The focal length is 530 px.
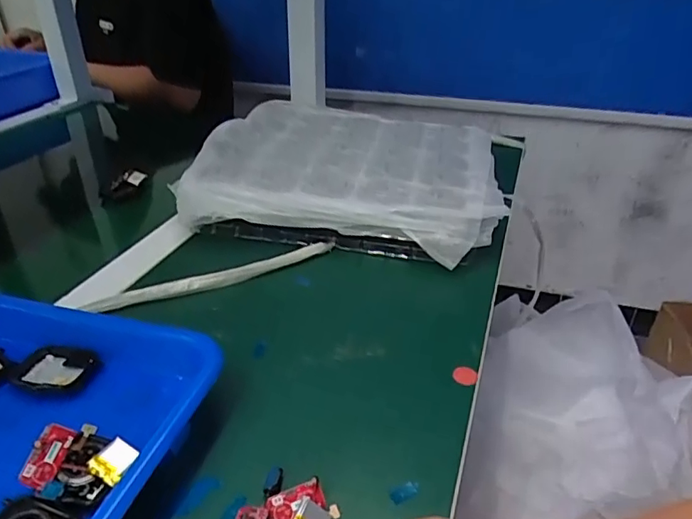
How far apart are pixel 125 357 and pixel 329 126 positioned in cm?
36.1

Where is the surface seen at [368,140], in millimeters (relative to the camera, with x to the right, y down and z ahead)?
(24, -128, 573)

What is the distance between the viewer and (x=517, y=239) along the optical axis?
110.6cm

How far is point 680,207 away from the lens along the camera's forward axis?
102.2 centimetres

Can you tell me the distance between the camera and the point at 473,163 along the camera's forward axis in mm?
528

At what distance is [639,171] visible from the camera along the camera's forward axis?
0.952 m

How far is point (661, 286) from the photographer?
1.155 metres

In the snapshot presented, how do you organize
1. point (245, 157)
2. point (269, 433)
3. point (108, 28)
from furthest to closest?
point (108, 28)
point (245, 157)
point (269, 433)

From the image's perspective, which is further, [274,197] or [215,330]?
[274,197]

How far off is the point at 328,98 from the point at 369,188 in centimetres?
61.6

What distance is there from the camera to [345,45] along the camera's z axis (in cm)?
101.5

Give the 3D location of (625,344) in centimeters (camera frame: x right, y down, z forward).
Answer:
(28.5, 8.7, 54.4)

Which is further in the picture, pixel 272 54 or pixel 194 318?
pixel 272 54

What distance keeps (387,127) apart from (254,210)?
0.204 m

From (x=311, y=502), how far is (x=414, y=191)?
28.7 centimetres

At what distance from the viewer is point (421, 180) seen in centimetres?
49.5

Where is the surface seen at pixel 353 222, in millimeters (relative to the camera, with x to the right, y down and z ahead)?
(6, -33, 470)

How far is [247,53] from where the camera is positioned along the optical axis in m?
1.427

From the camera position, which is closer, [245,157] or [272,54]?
[245,157]

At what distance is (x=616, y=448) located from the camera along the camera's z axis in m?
0.567

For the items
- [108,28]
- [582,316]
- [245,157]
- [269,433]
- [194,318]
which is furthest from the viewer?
[108,28]

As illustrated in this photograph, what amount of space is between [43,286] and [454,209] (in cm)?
156.0

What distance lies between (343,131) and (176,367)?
35.3cm
